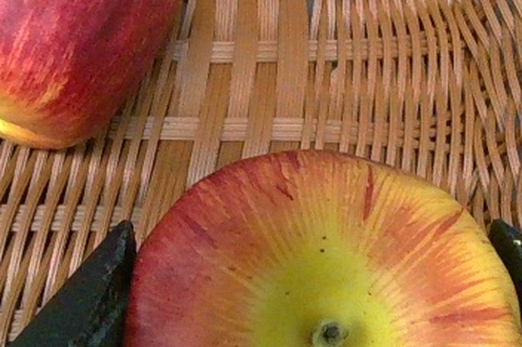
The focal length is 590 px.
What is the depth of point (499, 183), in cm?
17.7
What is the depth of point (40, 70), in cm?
13.1
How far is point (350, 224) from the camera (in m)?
0.080
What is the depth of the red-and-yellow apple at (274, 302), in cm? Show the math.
True span ~ 5.2 cm
Endpoints: (129, 302), (518, 302)
Span in pixels = 518 - 129 = 389 px
Distance from the camera = focal length * true span / span in pixels = 590 * 5.2 / 389 = 7.9 cm
